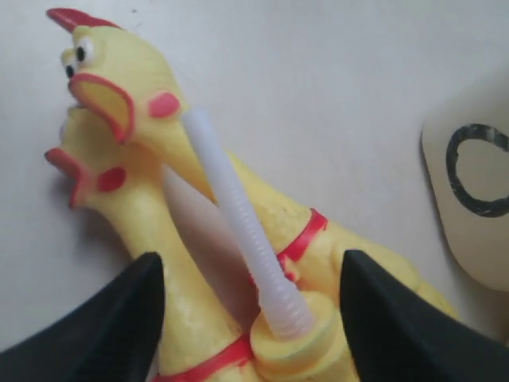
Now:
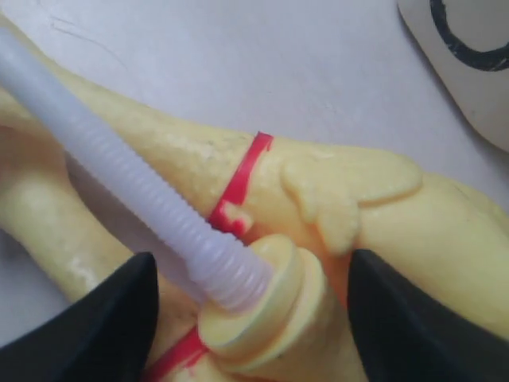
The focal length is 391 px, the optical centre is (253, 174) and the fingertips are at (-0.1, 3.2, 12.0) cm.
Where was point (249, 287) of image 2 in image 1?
[298, 324]
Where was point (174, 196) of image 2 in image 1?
[268, 247]
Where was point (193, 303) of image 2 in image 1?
[233, 318]
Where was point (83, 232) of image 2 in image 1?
[171, 241]
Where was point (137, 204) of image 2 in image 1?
[246, 246]
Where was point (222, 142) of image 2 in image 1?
[292, 212]
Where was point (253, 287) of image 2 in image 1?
[300, 326]
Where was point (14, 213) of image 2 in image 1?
[127, 211]
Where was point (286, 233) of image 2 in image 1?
[322, 293]
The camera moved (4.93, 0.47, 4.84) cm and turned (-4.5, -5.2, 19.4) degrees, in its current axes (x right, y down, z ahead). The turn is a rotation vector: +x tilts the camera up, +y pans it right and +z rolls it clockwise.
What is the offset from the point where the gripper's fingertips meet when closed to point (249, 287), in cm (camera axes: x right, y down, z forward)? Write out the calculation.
Match in image 1: (298, 324)
Lens distortion: small
Without the rotation = (298, 324) rotated by (4.5, 5.2, -19.4) degrees = (374, 264)
Shift in x = 374 - 249 = 125 px
Pixels from centre = 374 - 253 = 121 px
Depth = (focal length * move right - pixels from centre * move ahead) / shift = (391 * 4.93 - 121 * 4.84) / 125 = (1927.63 - 585.64) / 125 = 1341.99 / 125 = 10.7 cm
Right of the camera = (x - centre x) * depth / focal length = (249 - 253) * 10.7 / 391 = -0.1 cm
Down from the camera = (y - centre y) * depth / focal length = (287 - 174) * 10.7 / 391 = 3.1 cm
From the fingertips = (right, down, depth) - fingertips = (-0.1, 3.1, 10.7) - (-0.1, 3.2, 12.0) = (0.0, -0.1, -1.3) cm
Would closing now pinch that exact spot? yes
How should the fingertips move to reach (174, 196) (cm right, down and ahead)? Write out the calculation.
Match in image 1: (268, 247)
Lens distortion: small
Without the rotation = (268, 247) rotated by (4.5, 5.2, -19.4) degrees = (321, 202)
Shift in x = 321 - 174 = 147 px
Pixels from centre = 321 - 253 = 68 px
Depth = (focal length * move right - pixels from centre * move ahead) / shift = (391 * 4.93 - 68 * 4.84) / 147 = (1927.63 - 329.12) / 147 = 1598.51 / 147 = 10.9 cm
Right of the camera = (x - centre x) * depth / focal length = (174 - 253) * 10.9 / 391 = -2.2 cm
Down from the camera = (y - centre y) * depth / focal length = (196 - 174) * 10.9 / 391 = 0.6 cm
From the fingertips = (right, down, depth) - fingertips = (-2.2, 0.6, 10.9) - (-0.1, 3.2, 12.0) = (-2.1, -2.6, -1.1) cm
Would closing now pinch that exact spot? no
